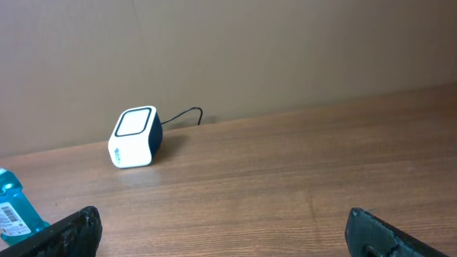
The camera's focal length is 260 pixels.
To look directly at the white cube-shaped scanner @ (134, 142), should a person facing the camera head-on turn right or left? right
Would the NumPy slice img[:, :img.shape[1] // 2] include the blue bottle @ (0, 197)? yes
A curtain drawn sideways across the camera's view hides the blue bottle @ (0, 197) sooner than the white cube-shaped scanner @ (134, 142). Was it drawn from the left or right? left
